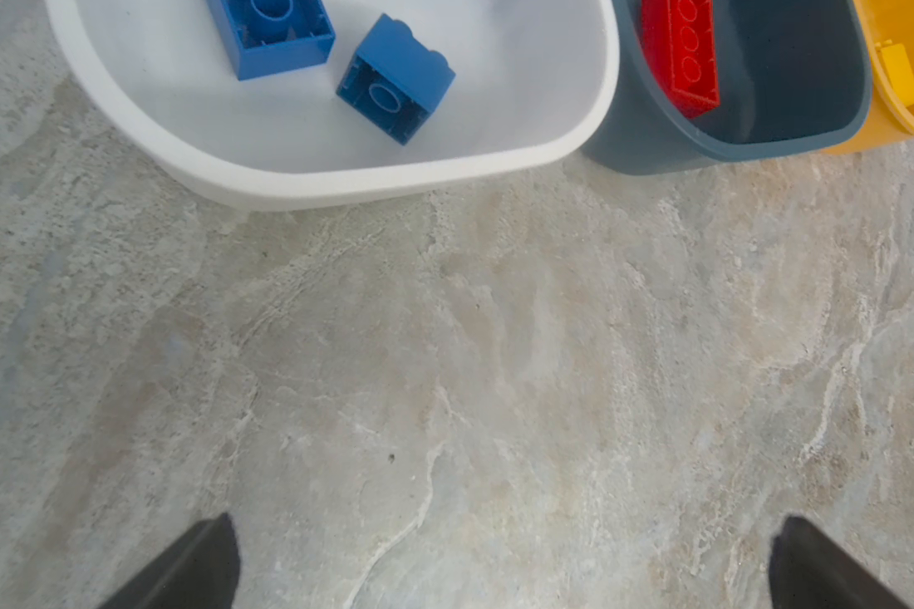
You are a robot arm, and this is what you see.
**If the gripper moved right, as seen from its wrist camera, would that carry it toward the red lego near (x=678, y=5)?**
yes

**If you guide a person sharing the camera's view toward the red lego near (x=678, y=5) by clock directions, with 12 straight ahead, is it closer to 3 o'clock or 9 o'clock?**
3 o'clock

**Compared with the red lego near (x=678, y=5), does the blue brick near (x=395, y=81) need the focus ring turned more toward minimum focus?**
yes

